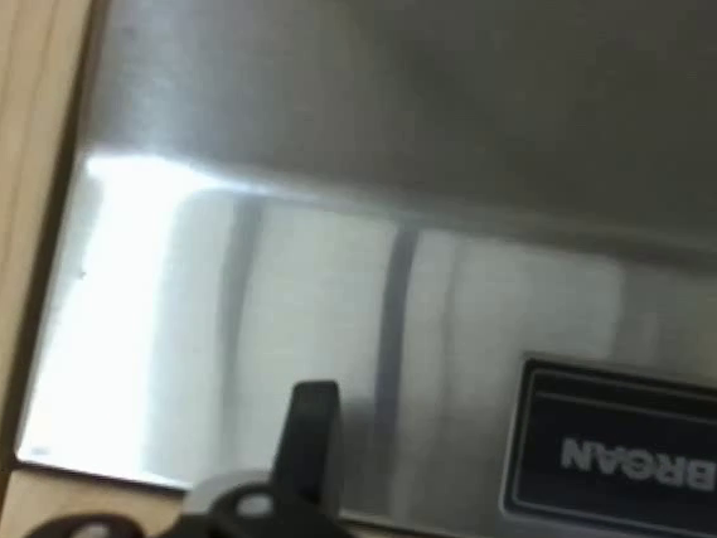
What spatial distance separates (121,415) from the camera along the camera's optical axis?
184 millimetres

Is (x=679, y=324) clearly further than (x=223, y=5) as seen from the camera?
No

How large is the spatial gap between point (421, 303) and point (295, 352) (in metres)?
0.027

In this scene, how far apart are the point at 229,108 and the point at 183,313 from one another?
0.042m

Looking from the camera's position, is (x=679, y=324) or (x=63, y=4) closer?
(x=679, y=324)

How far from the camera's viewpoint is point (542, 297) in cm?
17.9

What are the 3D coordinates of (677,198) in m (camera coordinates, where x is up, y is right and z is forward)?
(0.014, 0.062, 0.176)

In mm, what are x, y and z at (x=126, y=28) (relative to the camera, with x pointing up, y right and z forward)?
(49, -47, 196)

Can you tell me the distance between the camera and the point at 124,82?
19.4cm

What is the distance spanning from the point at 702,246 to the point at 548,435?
0.155 ft

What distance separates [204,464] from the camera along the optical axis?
7.10 inches

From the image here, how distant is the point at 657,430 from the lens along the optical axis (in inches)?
6.76

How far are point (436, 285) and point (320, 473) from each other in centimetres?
6.4

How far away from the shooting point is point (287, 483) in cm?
12.2

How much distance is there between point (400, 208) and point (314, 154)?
0.067 feet

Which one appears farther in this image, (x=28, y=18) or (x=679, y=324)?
(x=28, y=18)

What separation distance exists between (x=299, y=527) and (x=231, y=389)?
76 millimetres

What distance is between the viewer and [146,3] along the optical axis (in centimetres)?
19.7

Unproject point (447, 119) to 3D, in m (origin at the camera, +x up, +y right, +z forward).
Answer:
(0.030, 0.018, 0.186)

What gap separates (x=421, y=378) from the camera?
0.178 meters

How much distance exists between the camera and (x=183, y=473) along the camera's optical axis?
0.180m
